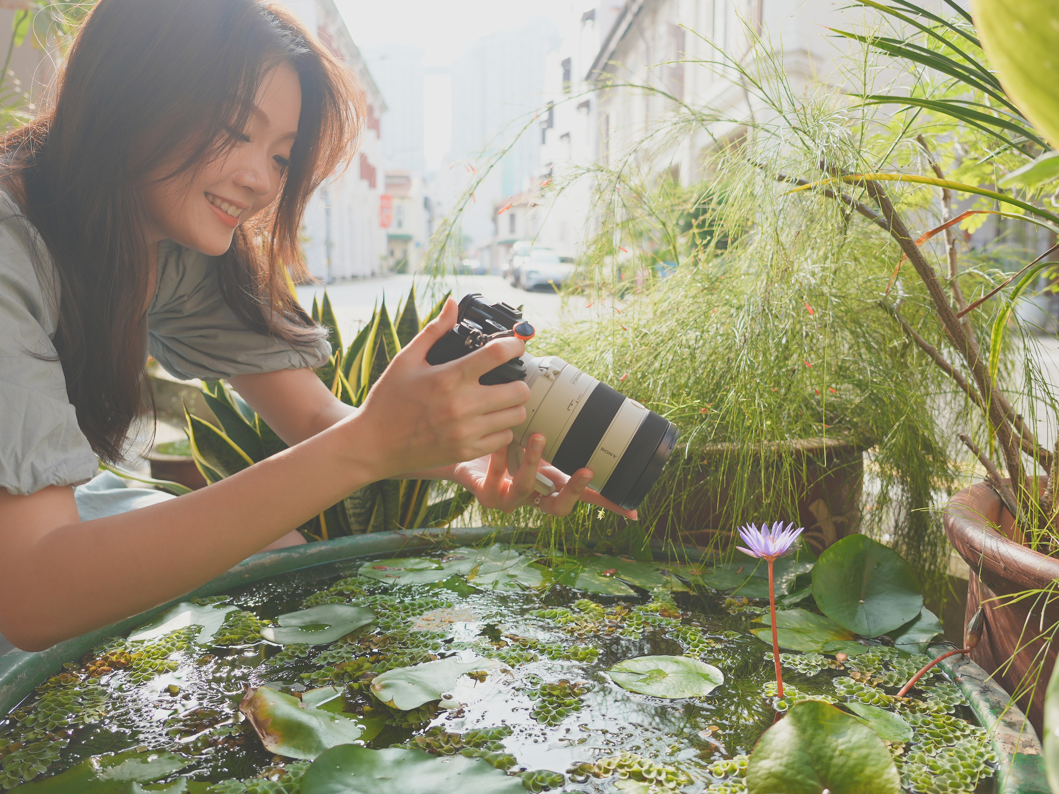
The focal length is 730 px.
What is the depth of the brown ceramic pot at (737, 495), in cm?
108.8
